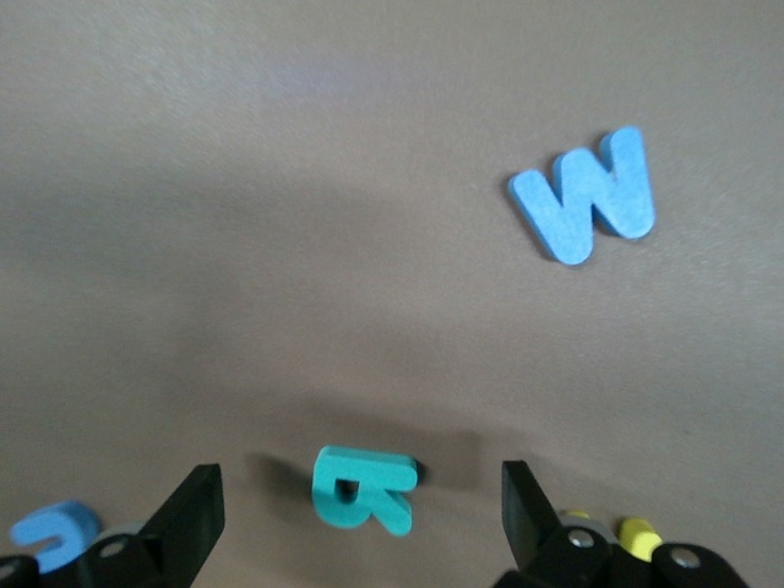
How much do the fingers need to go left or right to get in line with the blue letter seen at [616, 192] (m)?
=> Right 0.075 m
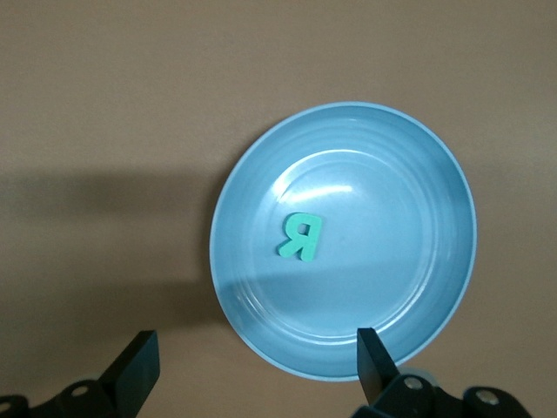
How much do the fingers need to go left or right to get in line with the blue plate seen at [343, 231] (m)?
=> Right 0.059 m
